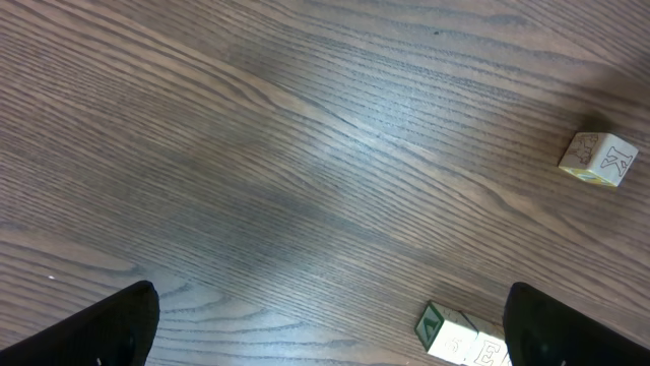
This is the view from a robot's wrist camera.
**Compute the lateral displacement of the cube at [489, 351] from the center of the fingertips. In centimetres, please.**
Right: 12.5 cm

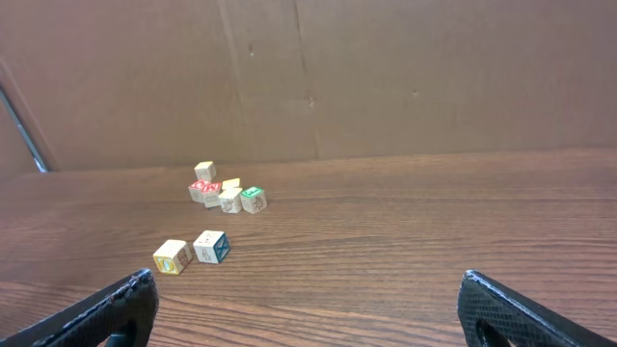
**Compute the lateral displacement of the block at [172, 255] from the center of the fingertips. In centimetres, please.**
Left: 16.7 cm

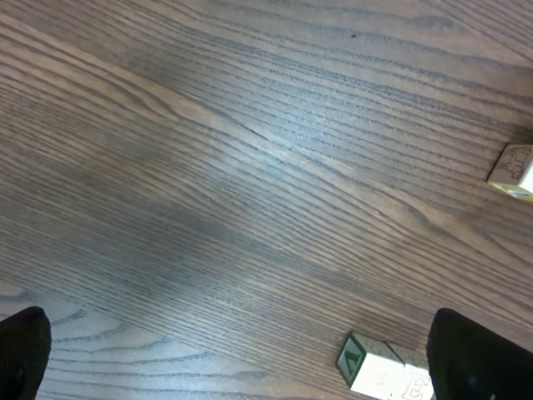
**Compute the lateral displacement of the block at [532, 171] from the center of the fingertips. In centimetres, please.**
Right: 19.8 cm

